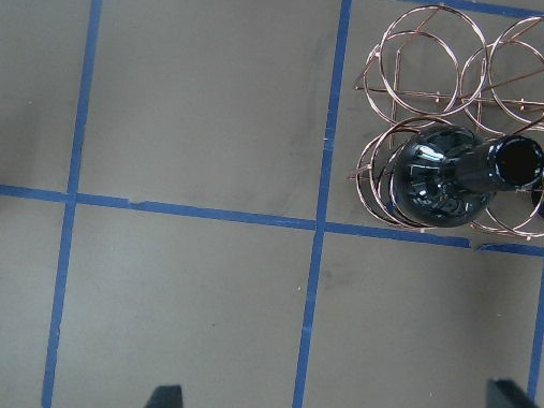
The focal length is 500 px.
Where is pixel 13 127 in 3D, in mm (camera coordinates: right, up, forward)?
(-250, 74, 493)

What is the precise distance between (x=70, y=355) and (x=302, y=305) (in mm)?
232

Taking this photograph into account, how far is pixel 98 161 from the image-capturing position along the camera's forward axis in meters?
0.49

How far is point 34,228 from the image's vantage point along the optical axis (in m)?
0.49

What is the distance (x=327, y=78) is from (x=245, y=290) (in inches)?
8.89

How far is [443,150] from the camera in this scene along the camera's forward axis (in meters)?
0.32

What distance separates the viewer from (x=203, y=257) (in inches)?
19.45

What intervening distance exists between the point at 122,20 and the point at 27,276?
0.872 ft

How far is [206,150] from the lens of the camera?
49.3 centimetres

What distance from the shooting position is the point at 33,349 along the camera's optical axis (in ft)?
1.62

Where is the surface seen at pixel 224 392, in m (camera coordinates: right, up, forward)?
(-0.047, -0.187, 0.495)

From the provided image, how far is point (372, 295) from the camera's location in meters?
0.49

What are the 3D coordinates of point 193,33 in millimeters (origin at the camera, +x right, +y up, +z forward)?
(-77, 167, 492)

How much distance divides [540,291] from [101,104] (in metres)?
0.48

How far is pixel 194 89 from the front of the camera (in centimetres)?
49.3

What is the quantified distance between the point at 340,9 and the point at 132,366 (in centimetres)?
40.9

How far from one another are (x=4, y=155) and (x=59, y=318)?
16.7 centimetres

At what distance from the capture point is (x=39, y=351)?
0.49 meters
